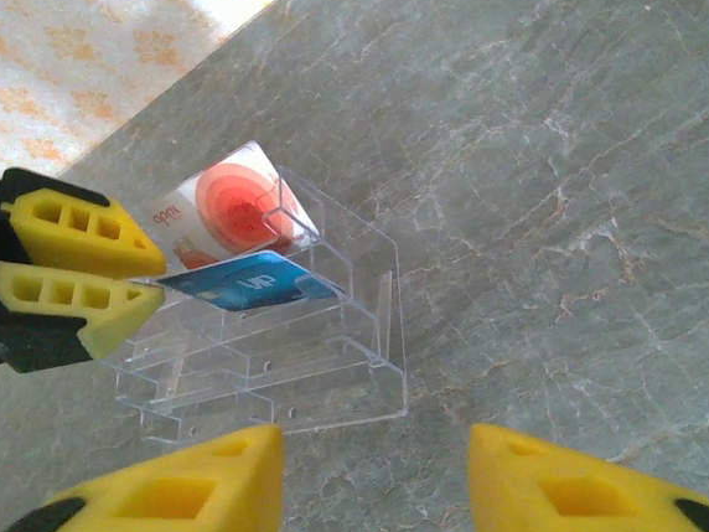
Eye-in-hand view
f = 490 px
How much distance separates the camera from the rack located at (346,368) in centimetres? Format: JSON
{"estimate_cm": 28.6}

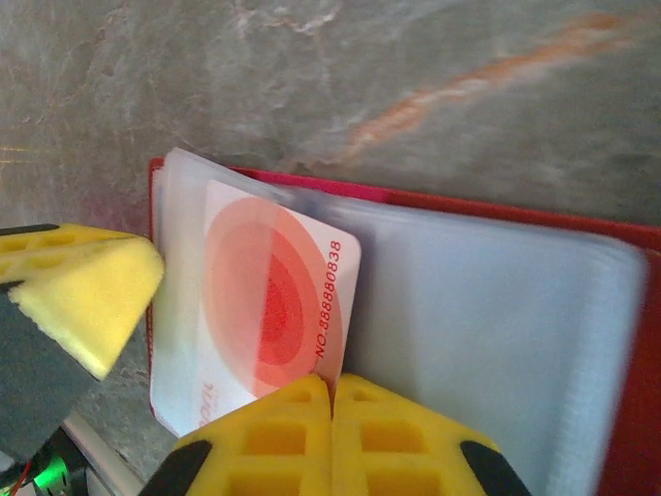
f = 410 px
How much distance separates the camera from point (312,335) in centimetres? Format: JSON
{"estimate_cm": 9.2}

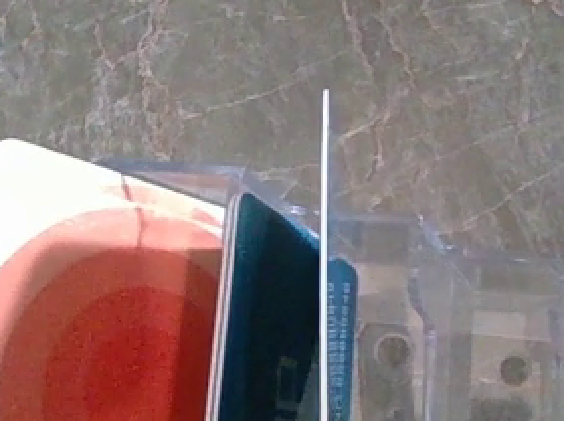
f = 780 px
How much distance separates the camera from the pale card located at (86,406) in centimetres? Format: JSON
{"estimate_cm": 10.3}

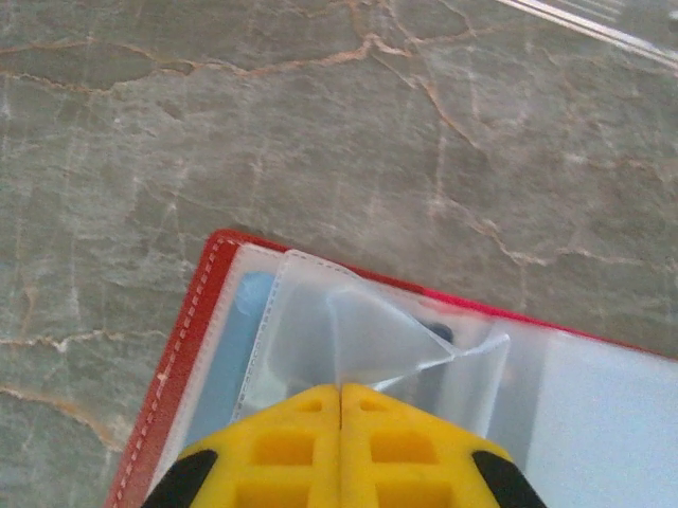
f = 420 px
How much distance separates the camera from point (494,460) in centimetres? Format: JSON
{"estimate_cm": 6.1}

